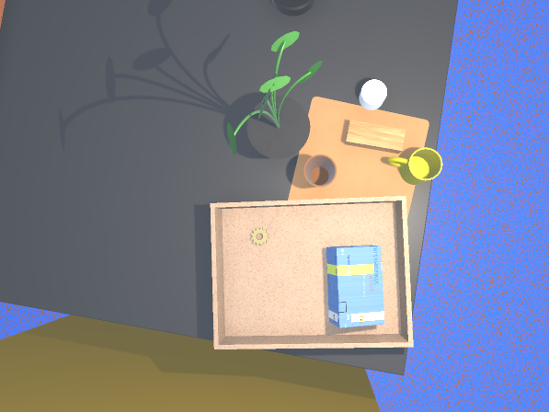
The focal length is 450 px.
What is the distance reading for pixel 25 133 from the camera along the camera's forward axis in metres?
1.060

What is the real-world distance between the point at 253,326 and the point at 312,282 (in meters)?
0.161

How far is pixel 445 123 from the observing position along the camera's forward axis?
1.722m

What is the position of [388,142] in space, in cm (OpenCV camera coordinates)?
(24.1, -13.4, 94.5)

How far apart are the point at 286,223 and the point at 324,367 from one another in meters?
0.721

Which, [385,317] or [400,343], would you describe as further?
[385,317]

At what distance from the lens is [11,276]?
104.7cm

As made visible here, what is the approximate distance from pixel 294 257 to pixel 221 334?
225mm

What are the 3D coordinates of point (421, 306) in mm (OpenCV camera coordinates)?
(558, 382, 1699)

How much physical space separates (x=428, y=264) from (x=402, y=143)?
2.944ft

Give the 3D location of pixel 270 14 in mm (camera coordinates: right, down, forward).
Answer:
(-8, -435, 1020)

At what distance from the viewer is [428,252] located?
5.596ft

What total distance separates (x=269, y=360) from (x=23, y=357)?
2.344 ft

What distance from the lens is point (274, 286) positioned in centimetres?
98.8

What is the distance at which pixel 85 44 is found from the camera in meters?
1.057

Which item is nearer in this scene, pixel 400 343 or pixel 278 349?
pixel 400 343

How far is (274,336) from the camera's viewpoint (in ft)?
3.210

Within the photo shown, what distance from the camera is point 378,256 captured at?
2.989 feet

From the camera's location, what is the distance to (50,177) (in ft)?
3.443

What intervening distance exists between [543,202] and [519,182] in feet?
0.381
